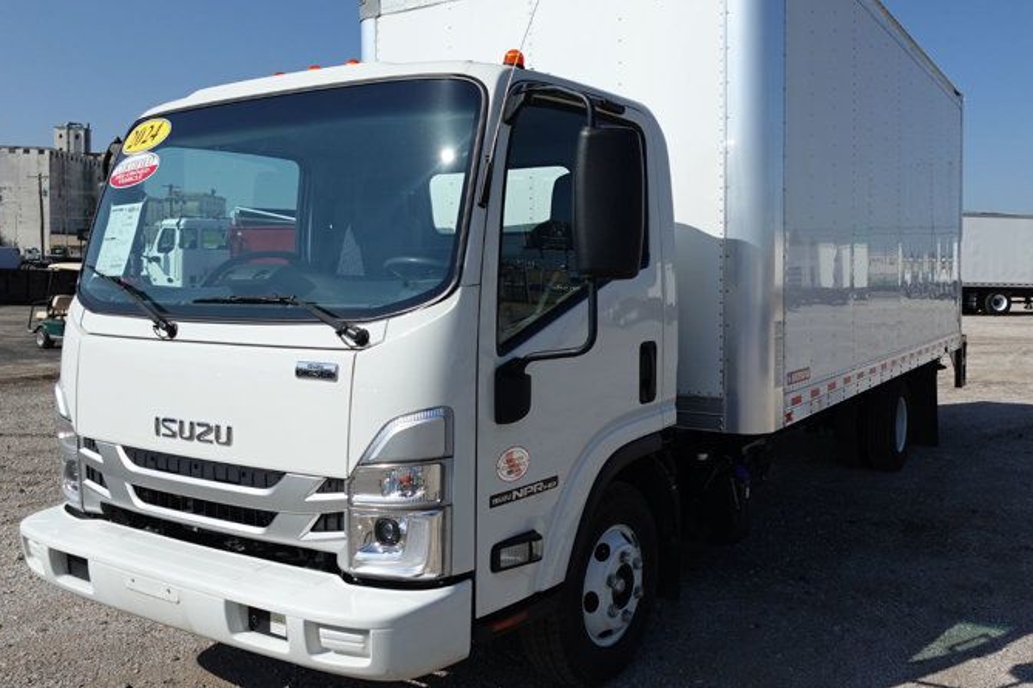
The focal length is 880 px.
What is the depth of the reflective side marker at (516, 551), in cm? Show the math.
Edges: (490, 561), (542, 543)
True span parallel to the image plane: about 16.1 cm
Span in pixels = sqrt((542 - 490)^2 + (561 - 543)^2) = 55 px
Depth = focal length * true span / span in pixels = 880 * 16.1 / 55 = 257.6 cm
